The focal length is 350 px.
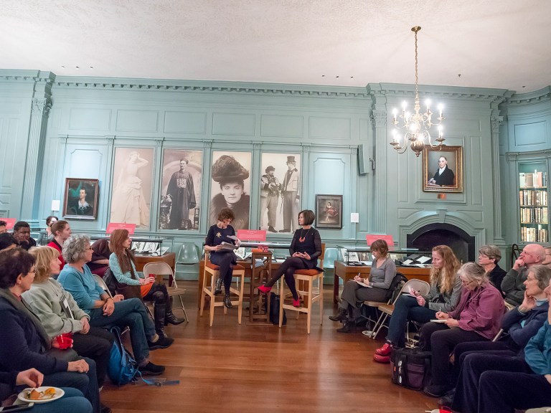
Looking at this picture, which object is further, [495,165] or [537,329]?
[495,165]

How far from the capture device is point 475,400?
234 cm

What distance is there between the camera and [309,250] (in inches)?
196

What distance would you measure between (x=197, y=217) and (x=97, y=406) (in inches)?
231

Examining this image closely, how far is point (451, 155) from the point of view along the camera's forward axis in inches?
324

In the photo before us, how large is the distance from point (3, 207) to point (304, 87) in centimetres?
729

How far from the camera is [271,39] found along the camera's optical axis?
635cm

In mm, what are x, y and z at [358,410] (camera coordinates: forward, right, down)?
(2574, 593, 1468)

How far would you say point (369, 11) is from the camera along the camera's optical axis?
5445 millimetres

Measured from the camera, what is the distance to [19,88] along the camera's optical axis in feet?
25.8

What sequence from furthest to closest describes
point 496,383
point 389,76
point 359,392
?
point 389,76, point 359,392, point 496,383

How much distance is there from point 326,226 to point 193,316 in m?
4.09

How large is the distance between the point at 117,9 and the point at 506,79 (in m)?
7.79

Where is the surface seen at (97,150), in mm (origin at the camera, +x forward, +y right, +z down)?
(8109, -4146, -1291)

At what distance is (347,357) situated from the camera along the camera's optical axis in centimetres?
364

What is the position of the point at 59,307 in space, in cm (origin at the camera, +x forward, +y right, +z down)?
(237, -148, 69)

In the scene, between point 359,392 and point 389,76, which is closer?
point 359,392

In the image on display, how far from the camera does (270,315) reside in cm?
485

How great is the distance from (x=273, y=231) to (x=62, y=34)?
18.2 ft

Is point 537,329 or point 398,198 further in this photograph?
point 398,198

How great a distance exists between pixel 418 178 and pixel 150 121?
630 cm

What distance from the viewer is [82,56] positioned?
7.07 metres

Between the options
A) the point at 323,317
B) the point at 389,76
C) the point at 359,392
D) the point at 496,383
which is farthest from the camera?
the point at 389,76
